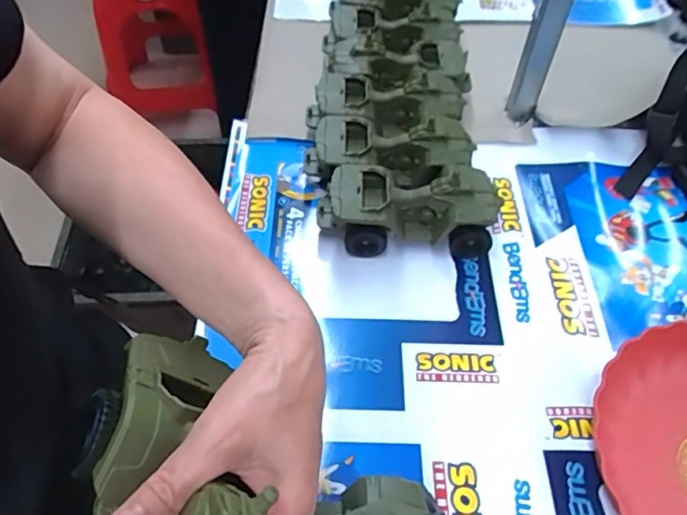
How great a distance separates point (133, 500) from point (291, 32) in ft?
2.513

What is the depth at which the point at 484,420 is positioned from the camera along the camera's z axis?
50.4 centimetres

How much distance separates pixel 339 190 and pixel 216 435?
36.8 cm

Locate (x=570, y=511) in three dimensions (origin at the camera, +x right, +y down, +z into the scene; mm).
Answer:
(188, 210, 458)

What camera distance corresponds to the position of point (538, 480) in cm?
47.3

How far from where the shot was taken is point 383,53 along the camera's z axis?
710 millimetres

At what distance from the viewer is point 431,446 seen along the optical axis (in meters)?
0.490

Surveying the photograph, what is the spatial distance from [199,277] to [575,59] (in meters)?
0.902

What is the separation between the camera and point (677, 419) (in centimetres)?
49.9

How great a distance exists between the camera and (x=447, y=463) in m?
0.482

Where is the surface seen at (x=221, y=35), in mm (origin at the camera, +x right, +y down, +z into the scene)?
(-274, -501, 1248)

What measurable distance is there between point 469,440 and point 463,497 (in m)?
0.048

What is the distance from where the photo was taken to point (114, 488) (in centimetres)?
24.8

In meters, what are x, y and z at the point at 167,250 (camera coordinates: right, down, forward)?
(-0.096, -0.004, 0.303)

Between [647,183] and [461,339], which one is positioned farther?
[647,183]

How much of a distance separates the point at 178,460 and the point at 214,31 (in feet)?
3.970

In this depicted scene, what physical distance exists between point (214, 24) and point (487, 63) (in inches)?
26.34

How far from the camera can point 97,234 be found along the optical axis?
33.1 centimetres

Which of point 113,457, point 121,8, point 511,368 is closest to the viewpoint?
point 113,457

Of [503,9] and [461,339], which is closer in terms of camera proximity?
[461,339]

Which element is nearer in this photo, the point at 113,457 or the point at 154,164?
the point at 113,457

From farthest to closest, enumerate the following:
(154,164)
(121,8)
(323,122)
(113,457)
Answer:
(121,8)
(323,122)
(154,164)
(113,457)

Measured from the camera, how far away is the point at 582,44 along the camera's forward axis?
3.057 ft
